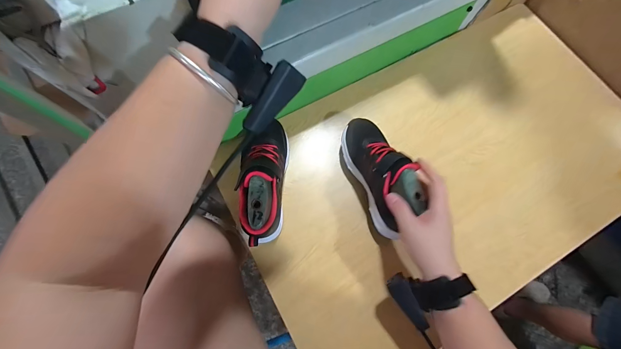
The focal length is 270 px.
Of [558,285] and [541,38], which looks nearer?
[541,38]

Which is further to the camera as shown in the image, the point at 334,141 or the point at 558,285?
the point at 558,285

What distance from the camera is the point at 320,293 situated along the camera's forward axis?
1.449ft

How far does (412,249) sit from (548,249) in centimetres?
28.8

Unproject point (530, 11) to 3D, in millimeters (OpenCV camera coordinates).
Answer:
(516, -384, 637)

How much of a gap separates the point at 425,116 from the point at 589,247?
118.4 centimetres

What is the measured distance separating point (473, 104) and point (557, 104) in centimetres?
16.7

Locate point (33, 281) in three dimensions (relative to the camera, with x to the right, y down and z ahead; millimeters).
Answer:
(-167, 64, 163)

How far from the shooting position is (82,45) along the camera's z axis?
237 millimetres

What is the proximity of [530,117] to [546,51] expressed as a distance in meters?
0.177

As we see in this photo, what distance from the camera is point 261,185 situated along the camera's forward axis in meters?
0.390

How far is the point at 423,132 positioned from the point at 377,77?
0.492ft

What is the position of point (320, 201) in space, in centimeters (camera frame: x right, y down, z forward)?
(1.8, 4.9, 48.7)

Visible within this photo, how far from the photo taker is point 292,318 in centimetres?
42.6

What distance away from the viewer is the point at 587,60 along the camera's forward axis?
0.593 m

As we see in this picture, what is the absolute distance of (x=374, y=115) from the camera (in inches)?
21.55

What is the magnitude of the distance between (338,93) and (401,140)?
15.7 centimetres

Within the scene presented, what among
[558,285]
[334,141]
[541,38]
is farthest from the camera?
[558,285]

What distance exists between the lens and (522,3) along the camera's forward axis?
2.081 ft

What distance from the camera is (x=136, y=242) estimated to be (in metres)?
0.197

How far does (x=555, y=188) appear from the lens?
48.8 centimetres

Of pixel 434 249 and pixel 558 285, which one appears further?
pixel 558 285

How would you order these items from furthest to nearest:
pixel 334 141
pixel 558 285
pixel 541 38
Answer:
pixel 558 285 > pixel 541 38 > pixel 334 141
